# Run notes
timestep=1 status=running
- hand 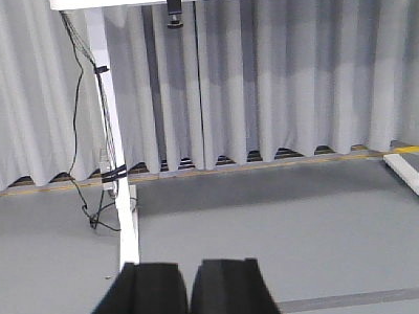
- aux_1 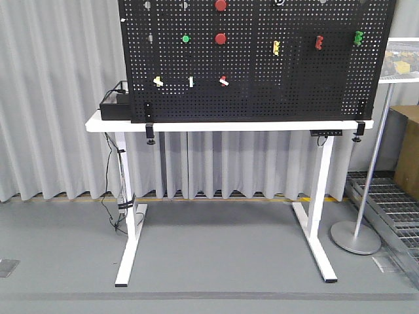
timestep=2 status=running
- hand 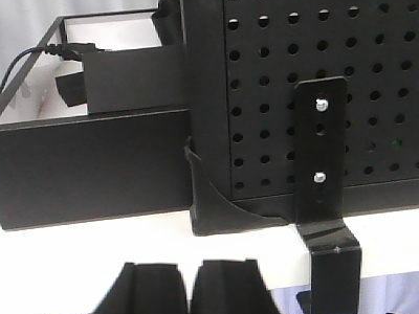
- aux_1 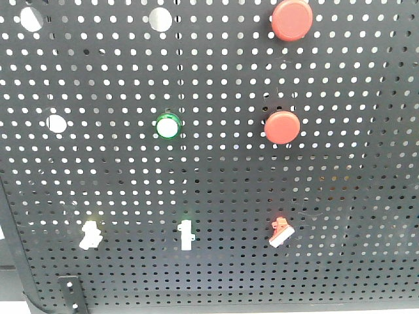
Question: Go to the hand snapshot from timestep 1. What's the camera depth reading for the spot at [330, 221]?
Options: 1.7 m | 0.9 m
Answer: 1.7 m

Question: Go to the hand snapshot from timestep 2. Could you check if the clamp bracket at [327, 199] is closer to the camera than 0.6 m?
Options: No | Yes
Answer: Yes

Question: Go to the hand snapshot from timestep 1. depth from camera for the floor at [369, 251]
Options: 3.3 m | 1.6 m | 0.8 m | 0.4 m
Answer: 1.6 m

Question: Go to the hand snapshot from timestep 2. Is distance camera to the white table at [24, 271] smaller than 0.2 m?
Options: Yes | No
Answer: No

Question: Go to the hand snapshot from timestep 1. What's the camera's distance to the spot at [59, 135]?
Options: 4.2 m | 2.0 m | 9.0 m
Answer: 2.0 m

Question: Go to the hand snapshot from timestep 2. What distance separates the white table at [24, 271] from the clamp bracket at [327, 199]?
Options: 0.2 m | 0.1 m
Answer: 0.2 m

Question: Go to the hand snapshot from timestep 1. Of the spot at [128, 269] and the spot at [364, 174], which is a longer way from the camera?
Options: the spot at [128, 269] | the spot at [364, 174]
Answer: the spot at [364, 174]

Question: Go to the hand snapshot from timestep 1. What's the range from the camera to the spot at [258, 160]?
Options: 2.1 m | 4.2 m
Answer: 2.1 m

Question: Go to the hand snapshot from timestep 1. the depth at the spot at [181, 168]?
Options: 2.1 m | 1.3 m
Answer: 2.1 m

